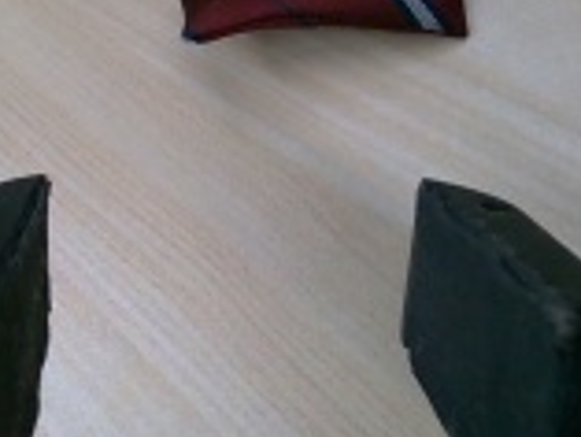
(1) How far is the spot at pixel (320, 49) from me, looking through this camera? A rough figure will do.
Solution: 7 inches.
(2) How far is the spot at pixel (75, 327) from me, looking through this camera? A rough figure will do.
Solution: 7 inches.
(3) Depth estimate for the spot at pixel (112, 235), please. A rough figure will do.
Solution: 7 inches.
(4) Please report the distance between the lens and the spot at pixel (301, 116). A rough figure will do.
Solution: 7 inches.
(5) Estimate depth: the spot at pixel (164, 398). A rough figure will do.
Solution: 7 inches.
